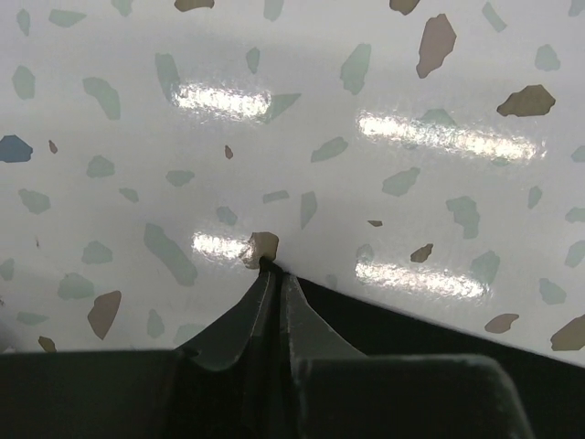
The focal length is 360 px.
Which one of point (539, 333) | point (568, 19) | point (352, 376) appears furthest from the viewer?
point (539, 333)

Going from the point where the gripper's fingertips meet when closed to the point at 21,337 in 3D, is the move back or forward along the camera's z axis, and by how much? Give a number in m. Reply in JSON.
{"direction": "forward", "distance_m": 0.021}

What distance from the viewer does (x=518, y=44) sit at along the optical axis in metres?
0.123

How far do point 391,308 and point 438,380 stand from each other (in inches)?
4.96

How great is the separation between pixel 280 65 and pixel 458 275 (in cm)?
10.9

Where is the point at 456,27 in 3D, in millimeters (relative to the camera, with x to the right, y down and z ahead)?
(55, -68, 123)

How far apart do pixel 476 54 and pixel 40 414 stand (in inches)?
5.82

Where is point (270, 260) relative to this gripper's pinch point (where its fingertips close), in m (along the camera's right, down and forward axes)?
(-0.004, -0.009, 0.002)

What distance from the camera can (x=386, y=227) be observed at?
0.144m

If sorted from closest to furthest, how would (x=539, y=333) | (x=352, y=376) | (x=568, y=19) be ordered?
(x=352, y=376)
(x=568, y=19)
(x=539, y=333)

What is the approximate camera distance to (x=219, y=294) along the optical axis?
15.7 centimetres

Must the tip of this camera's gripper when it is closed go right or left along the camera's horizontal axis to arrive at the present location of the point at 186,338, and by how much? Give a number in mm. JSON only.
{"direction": "left", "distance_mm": 44}

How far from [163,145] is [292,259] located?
0.069 meters

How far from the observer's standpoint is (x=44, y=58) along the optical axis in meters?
0.134

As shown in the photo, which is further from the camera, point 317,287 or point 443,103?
point 317,287

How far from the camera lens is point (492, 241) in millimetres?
142

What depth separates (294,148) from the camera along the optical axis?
0.451 feet

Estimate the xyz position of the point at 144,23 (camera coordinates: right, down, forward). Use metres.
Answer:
(-0.056, -0.073, 0.129)

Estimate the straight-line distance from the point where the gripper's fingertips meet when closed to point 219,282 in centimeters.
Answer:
2.7

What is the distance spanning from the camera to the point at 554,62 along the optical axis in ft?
0.405

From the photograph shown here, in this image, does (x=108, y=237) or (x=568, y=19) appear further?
(x=108, y=237)

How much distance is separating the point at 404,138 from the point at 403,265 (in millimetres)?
51

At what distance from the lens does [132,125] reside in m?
0.139

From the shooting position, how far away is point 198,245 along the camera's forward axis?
0.151 m

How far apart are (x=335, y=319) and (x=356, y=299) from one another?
1.3 cm

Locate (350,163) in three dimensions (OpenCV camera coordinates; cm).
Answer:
(2.0, -2.3, 13.8)
